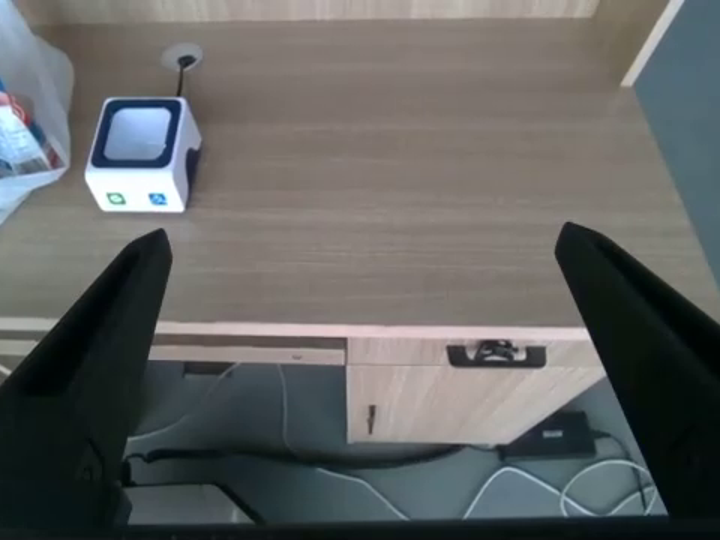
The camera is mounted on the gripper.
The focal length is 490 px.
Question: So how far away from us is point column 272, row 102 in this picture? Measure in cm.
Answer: 58.4

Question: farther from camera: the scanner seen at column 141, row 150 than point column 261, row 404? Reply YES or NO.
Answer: NO

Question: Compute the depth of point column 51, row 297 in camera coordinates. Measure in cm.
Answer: 43.5

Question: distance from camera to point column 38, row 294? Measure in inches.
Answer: 17.1

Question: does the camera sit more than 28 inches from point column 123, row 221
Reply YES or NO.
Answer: NO

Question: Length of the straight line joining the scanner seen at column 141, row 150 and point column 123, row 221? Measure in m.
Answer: 0.075

